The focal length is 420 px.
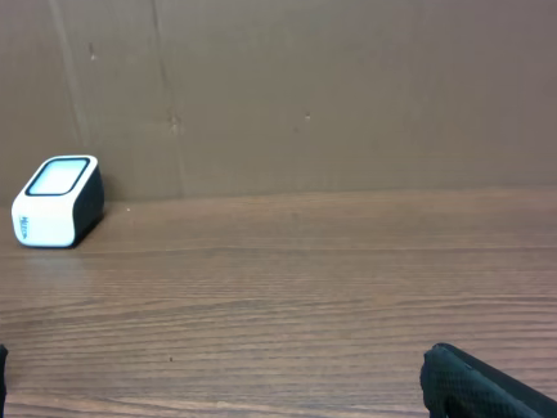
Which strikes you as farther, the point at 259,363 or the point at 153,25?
the point at 153,25

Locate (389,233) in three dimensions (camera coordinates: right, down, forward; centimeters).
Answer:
(13.0, 3.0, 52.2)

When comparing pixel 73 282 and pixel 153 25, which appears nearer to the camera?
pixel 73 282

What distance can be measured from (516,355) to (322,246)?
0.216m

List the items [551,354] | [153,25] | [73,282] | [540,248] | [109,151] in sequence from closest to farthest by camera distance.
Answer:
[551,354], [73,282], [540,248], [153,25], [109,151]

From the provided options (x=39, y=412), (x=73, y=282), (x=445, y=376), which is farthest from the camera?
(x=73, y=282)

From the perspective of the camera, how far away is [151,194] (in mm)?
645

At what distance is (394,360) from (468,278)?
0.478 feet

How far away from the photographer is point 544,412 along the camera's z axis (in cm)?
7.1

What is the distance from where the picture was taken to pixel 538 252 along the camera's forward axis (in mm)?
474

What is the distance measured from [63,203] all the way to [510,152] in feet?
1.979

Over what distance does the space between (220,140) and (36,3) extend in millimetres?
313

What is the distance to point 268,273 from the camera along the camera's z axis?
17.84 inches

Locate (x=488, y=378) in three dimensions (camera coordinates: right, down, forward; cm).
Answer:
(3.8, 3.1, 8.2)

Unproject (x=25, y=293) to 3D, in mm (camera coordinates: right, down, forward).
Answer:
(-278, 94, 425)

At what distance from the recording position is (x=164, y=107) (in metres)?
0.588

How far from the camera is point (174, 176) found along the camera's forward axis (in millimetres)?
633

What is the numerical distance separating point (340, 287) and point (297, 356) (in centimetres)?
10.4

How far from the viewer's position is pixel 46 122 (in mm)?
596

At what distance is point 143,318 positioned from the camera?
38.7 centimetres

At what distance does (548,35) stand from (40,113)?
0.694m

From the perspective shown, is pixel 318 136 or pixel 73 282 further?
pixel 318 136

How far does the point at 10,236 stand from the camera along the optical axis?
0.550 metres
